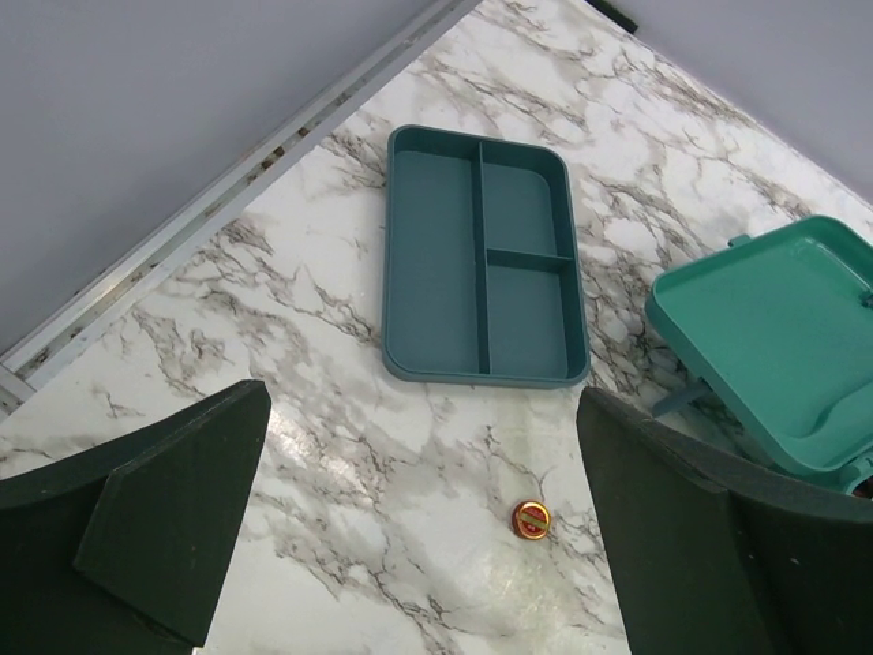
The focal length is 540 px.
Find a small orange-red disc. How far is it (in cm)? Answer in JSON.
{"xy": [532, 519], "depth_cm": 36.6}
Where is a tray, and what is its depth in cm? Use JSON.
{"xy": [483, 287], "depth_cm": 41.7}
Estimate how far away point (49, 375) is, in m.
0.341
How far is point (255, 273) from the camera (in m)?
0.389
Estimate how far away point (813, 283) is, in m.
0.425
